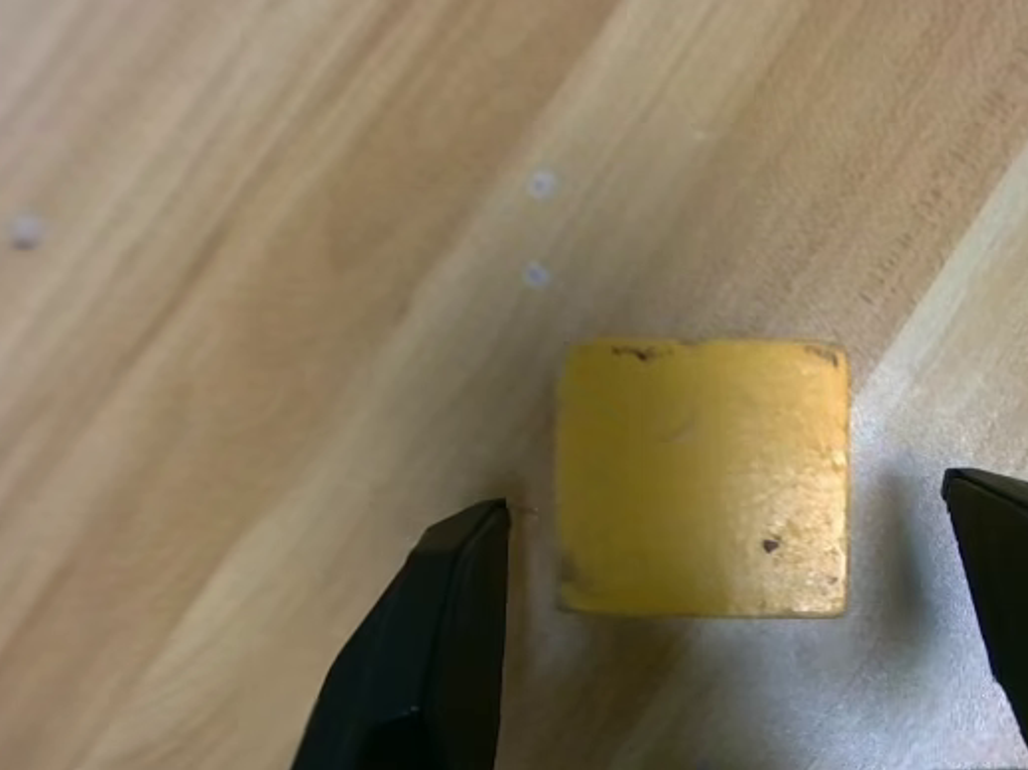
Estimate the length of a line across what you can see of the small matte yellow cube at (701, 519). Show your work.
Actual size: about 4.2 cm
Opposite edges: (701, 342), (701, 618)
Apparent size = 618 - 342 = 276 px
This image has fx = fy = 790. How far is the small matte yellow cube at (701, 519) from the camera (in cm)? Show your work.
Depth = focal length * actual size / apparent size = 790 * 4.2 / 276 = 12.0 cm
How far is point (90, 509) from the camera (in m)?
0.146
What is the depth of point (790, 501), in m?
0.118
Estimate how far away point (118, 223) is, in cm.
14.9
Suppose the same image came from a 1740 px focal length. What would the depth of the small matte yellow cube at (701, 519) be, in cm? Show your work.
Depth = focal length * actual size / apparent size = 1740 * 4.2 / 276 = 26.5 cm
